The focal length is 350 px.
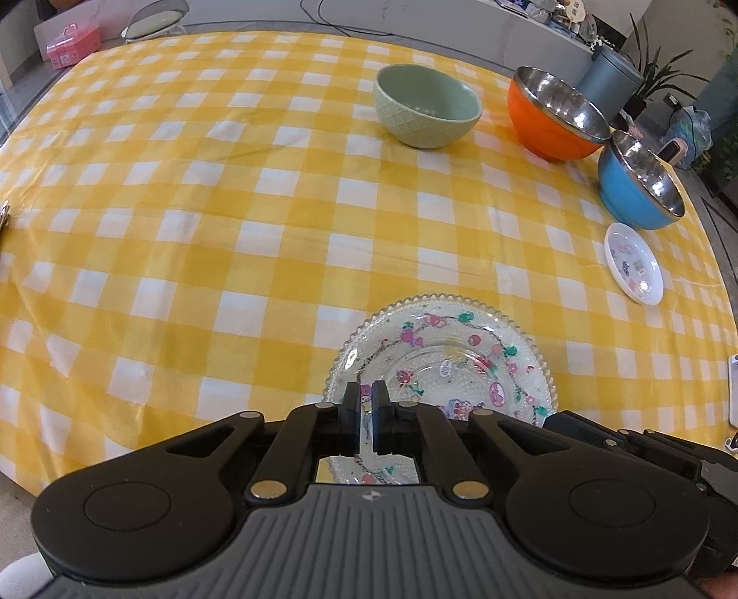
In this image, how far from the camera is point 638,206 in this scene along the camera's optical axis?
26.9 centimetres

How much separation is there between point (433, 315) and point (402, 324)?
21 mm

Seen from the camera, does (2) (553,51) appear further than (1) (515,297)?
Yes

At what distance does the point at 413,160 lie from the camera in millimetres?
282

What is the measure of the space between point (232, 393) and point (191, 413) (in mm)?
28

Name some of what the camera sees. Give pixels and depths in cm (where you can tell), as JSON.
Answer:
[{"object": "green bowl", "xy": [426, 110]}, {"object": "blue bowl", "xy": [639, 179], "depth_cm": 25.1}, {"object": "clear glass plate", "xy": [452, 359]}, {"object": "orange bowl", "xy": [554, 115], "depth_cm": 25.7}, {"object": "metal clip", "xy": [4, 214]}, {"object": "pink box", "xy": [74, 44]}]

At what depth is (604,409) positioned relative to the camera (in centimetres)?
22.3

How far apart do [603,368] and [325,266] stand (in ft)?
0.780

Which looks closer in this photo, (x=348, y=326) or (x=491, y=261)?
(x=348, y=326)

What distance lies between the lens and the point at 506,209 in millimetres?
281

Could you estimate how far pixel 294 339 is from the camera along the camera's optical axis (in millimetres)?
203

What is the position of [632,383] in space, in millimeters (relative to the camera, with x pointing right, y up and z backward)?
(236, -69, -237)

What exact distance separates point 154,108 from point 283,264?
0.253 meters

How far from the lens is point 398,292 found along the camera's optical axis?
22.8 centimetres

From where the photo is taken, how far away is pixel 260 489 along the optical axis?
57mm

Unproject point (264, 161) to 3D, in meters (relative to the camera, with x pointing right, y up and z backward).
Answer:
(-0.086, 0.119, -0.254)

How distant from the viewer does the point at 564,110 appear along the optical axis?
0.312 metres

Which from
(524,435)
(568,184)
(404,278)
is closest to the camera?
(524,435)
